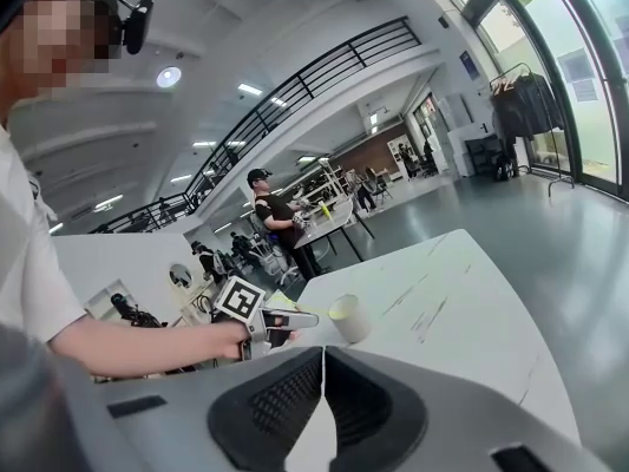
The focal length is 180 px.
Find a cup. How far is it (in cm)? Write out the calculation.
Pixel: (346, 316)
Endpoints: (336, 328), (363, 310)
Size in pixels = sqrt((363 - 336)**2 + (328 - 310)**2) = 32 px
Actual size ~ 7.4 cm
Depth = focal length * actual size / size in pixels = 180 * 7.4 / 32 = 41.6 cm
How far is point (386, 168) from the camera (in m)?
5.329
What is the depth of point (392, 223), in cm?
314.4
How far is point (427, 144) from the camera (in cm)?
450.7
